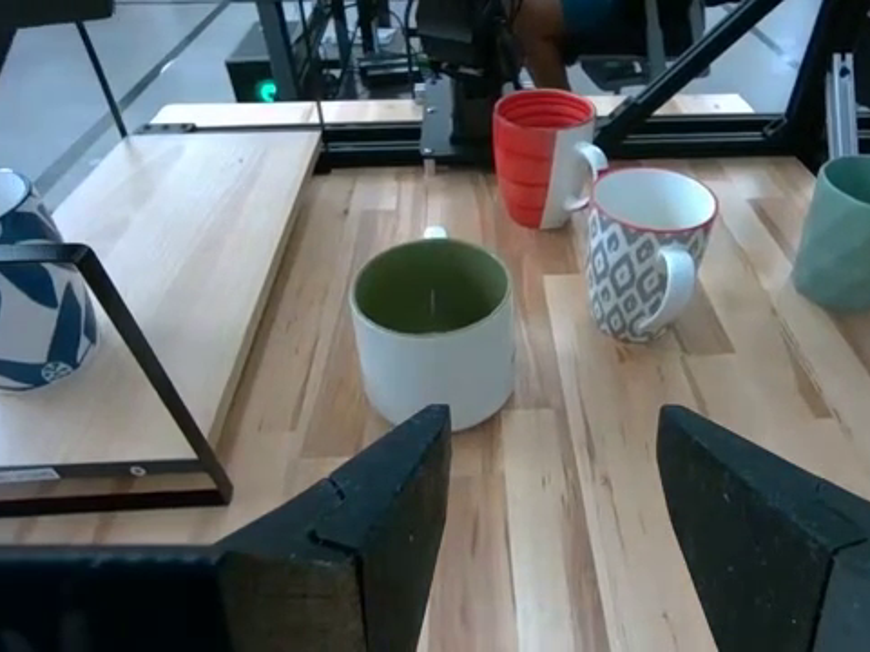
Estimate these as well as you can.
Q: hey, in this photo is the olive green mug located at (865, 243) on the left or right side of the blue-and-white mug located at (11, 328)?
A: right
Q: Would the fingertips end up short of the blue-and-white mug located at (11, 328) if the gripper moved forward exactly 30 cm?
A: no
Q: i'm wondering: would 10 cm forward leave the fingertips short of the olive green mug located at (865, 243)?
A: yes
